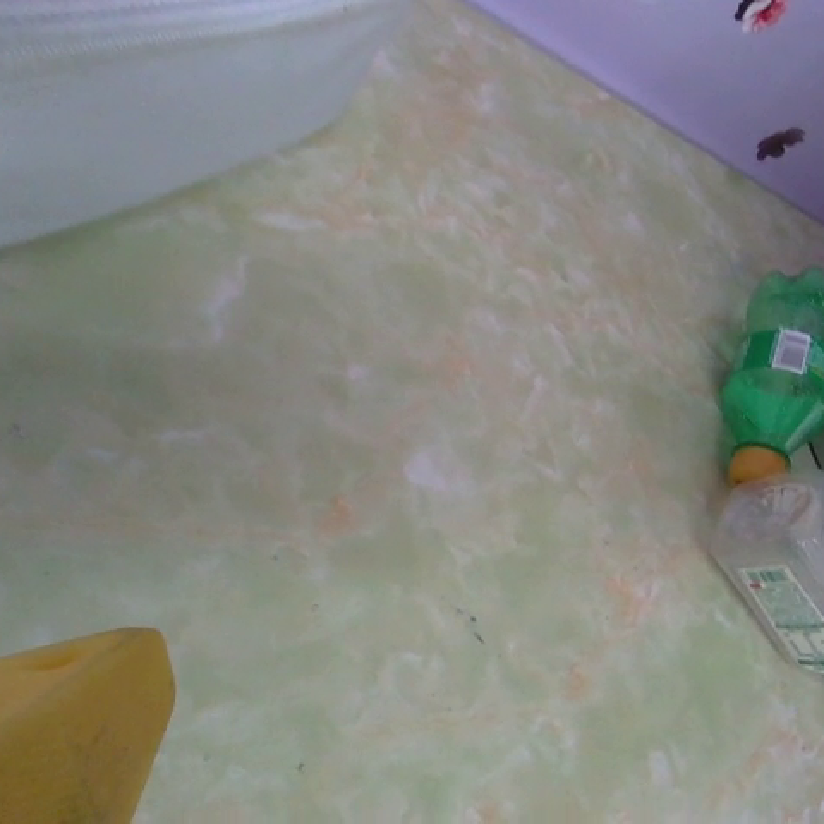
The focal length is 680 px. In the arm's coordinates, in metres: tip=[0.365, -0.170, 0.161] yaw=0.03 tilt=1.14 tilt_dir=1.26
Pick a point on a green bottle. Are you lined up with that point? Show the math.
Green bottle: at (776, 395)
Going straight down, the gripper lands at: (213, 704)
Offset right in the image ≈ 0.259 m
Offset up in the image ≈ 0.178 m
Image right, in the arm's axes = (cos(yaw), sin(yaw)) = (cos(0.03), sin(0.03)) = (1.000, 0.030)
Image up, in the arm's axes = (-sin(yaw), cos(yaw)) = (-0.030, 1.000)
Move = offset right × image right + offset up × image up = 0.259 × (1.000, 0.030) + 0.178 × (-0.030, 1.000) = (0.254, 0.186) m
New position = tip + move = (0.365, -0.170) + (0.254, 0.186) = (0.619, 0.016) m
Distance to move = √(0.254² + 0.186²) = 0.315 m
Lined up (within 0.02 m)? 0.315 ≥ 0.02, so no
